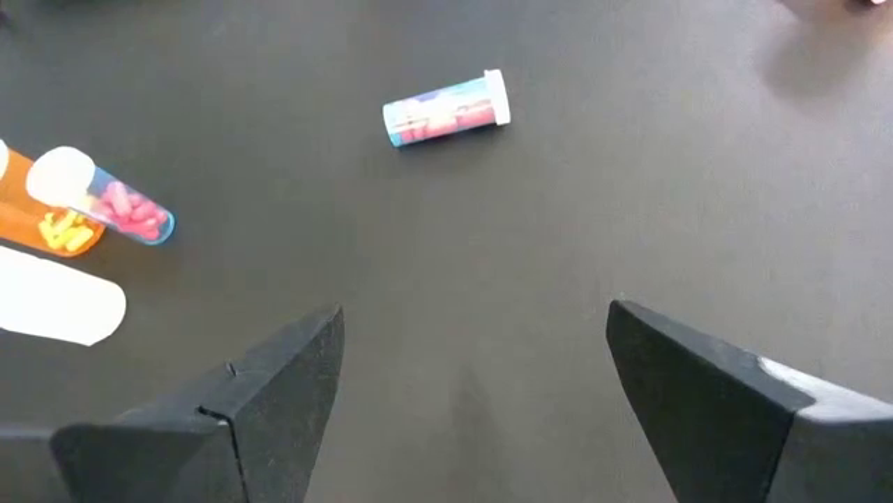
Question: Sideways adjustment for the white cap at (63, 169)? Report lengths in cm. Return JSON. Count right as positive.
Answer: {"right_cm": -18.0}

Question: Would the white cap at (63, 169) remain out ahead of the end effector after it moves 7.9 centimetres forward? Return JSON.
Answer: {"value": true}

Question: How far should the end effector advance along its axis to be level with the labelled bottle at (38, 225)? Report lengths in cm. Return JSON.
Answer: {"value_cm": 13.0}

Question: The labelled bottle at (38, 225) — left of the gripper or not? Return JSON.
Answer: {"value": true}

